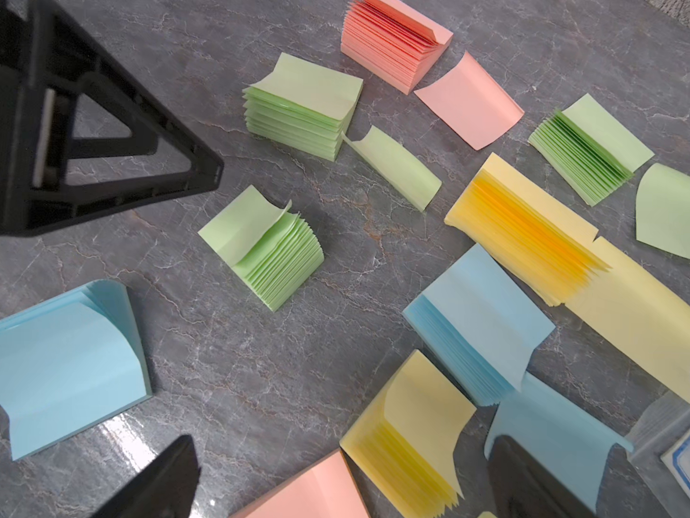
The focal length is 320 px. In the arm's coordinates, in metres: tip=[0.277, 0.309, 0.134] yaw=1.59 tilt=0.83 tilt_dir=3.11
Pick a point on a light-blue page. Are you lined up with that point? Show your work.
Light-blue page: at (563, 437)
Going straight down, the gripper lands at: (332, 426)
Gap right in the picture: about 0.157 m
Gap up in the picture: about -0.005 m
Picture right, in the arm's axes = (cos(yaw), sin(yaw)) = (cos(1.59), sin(1.59)) = (-0.019, 1.000)
Picture up, in the arm's axes = (-sin(yaw), cos(yaw)) = (-1.000, -0.019)
Move = gap right * picture right + gap up * picture up = 0.157 * (-0.019, 1.000) + (-0.005) * (-1.000, -0.019) = (0.002, 0.157) m
Goal = tip + move = (0.277, 0.309) + (0.002, 0.157) = (0.279, 0.466) m
Length of the move = sqrt(0.002^2 + 0.157^2) = 0.157 m
Lined up (within 0.02 m)? 0.157 >= 0.02, so no
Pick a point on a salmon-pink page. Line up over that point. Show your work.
Salmon-pink page: at (464, 98)
Going straight down, the gripper lands at: (332, 426)
Gap right in the picture: about 0.118 m
Gap up in the picture: about 0.267 m
Picture right, in the arm's axes = (cos(yaw), sin(yaw)) = (cos(1.59), sin(1.59)) = (-0.019, 1.000)
Picture up, in the arm's axes = (-sin(yaw), cos(yaw)) = (-1.000, -0.019)
Move = gap right * picture right + gap up * picture up = 0.118 * (-0.019, 1.000) + 0.267 * (-1.000, -0.019) = (-0.269, 0.113) m
Goal = tip + move = (0.277, 0.309) + (-0.269, 0.113) = (0.008, 0.422) m
Length of the move = sqrt((-0.269)^2 + 0.113^2) = 0.292 m
Lined up to begin with (within 0.02 m)? 0.292 >= 0.02, so no
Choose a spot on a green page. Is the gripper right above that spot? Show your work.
Green page: at (683, 211)
Going straight down, the gripper lands at: (332, 426)
Gap right in the picture: about 0.302 m
Gap up in the picture: about 0.162 m
Picture right, in the arm's axes = (cos(yaw), sin(yaw)) = (cos(1.59), sin(1.59)) = (-0.019, 1.000)
Picture up, in the arm's axes = (-sin(yaw), cos(yaw)) = (-1.000, -0.019)
Move = gap right * picture right + gap up * picture up = 0.302 * (-0.019, 1.000) + 0.162 * (-1.000, -0.019) = (-0.168, 0.299) m
Goal = tip + move = (0.277, 0.309) + (-0.168, 0.299) = (0.109, 0.608) m
Length of the move = sqrt((-0.168)^2 + 0.299^2) = 0.343 m
Lined up (within 0.02 m)? 0.343 >= 0.02, so no
